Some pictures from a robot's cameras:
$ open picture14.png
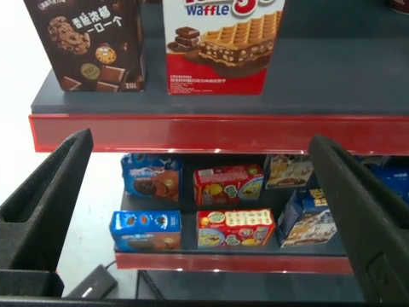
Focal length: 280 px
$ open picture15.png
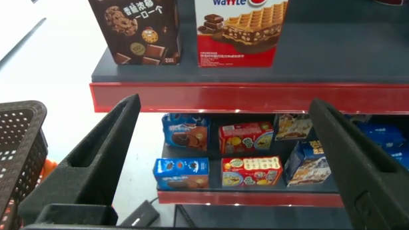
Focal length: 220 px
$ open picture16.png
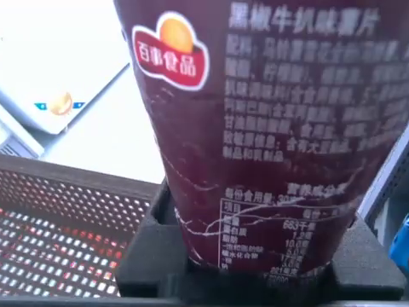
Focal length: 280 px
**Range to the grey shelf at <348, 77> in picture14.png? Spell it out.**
thirty-three centimetres

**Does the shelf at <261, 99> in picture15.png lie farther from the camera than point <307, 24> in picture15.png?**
no

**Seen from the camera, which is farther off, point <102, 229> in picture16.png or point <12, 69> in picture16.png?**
point <12, 69> in picture16.png

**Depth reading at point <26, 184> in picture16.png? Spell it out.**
thirty-one centimetres

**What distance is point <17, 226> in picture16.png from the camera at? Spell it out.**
thirty-five centimetres

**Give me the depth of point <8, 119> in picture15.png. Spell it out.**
thirty-five centimetres

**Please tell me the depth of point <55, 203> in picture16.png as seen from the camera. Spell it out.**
thirty-one centimetres

